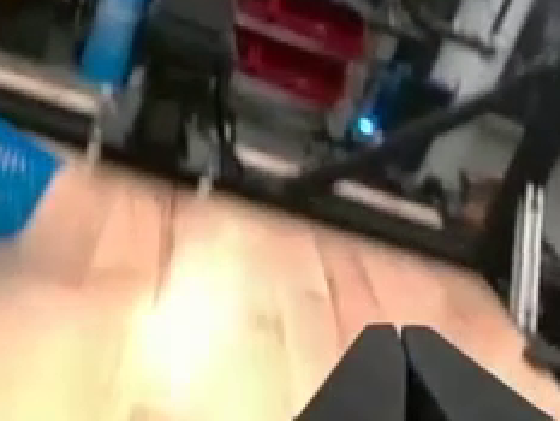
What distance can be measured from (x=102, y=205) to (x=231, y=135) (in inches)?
7.80

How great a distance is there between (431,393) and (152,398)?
1.188 ft

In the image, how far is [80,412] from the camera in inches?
15.33

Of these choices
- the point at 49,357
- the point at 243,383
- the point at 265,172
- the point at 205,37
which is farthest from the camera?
the point at 265,172

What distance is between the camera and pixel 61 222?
1.916 ft

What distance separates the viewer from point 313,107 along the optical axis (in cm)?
482.4

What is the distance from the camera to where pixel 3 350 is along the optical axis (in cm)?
41.7

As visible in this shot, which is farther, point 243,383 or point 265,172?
point 265,172

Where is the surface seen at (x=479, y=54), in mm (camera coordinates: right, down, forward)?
(1093, -852, 4213)

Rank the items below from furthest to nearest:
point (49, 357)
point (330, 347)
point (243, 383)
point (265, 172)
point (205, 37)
point (265, 172) → point (205, 37) → point (330, 347) → point (243, 383) → point (49, 357)

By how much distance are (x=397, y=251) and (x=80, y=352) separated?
432mm

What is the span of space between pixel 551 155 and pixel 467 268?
14.9 centimetres

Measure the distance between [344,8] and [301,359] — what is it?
4.315 metres

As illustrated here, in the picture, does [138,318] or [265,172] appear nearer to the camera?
[138,318]

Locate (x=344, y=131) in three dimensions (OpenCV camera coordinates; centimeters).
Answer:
(38.2, -45.7, 451.7)

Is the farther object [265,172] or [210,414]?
[265,172]

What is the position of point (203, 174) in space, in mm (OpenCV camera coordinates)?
(-73, -34, 758)

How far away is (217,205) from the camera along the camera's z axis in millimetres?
735

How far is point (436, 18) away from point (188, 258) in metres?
4.045

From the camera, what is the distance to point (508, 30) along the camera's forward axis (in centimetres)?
421.5

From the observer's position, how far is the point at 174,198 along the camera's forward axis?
71.7 cm

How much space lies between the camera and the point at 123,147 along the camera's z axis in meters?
0.746

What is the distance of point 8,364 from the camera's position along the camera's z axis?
40.5cm
